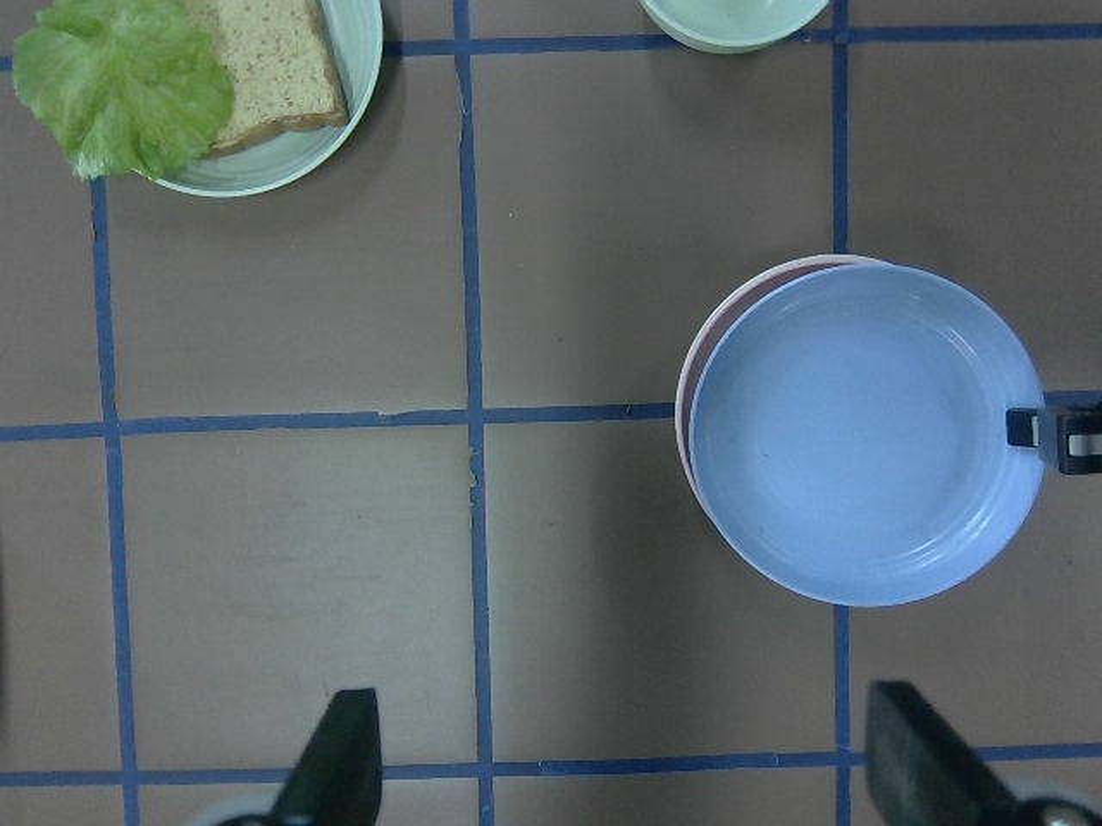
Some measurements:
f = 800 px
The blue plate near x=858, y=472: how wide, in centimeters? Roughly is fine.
19
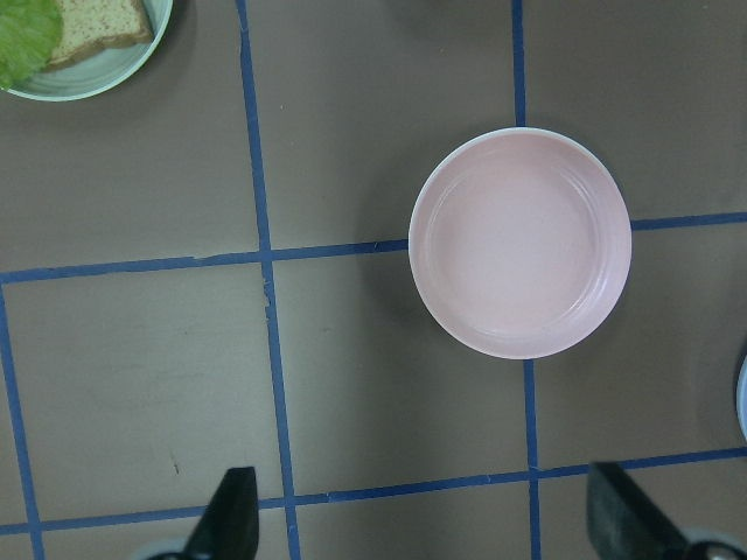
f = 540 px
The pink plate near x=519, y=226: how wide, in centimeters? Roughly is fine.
20
